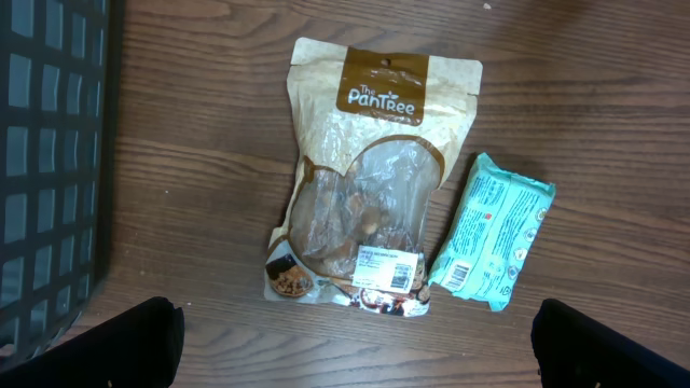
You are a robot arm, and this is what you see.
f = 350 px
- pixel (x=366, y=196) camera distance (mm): 285
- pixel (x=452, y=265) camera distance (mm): 302
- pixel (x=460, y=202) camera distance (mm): 304
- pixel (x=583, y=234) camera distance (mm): 330
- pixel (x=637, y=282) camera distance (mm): 338
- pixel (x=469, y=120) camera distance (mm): 292
